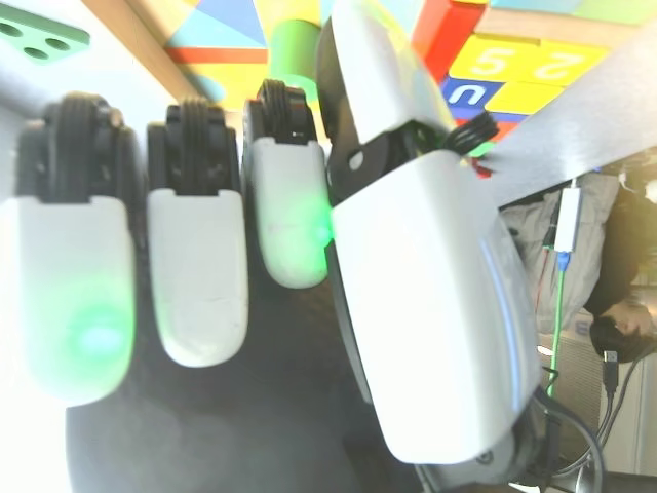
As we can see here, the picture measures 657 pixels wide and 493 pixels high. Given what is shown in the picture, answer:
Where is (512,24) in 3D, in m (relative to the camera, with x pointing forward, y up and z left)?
(0.125, 0.097, -0.073)

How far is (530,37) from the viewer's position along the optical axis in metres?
0.132

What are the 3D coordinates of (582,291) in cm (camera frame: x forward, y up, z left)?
(138.8, -11.7, -110.4)

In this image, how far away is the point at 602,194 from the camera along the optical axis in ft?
4.296

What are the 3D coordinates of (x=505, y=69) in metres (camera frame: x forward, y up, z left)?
(0.154, 0.095, -0.085)

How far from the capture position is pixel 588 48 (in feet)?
0.444

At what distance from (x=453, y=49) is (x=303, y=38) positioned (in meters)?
0.076

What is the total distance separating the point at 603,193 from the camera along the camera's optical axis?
1.308 m

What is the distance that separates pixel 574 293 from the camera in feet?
4.574

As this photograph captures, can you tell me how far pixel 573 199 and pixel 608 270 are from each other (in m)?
1.338

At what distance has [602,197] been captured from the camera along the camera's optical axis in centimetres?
131.4

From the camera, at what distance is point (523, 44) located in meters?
0.136

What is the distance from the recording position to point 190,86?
22.9 centimetres

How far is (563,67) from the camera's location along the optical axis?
0.490ft
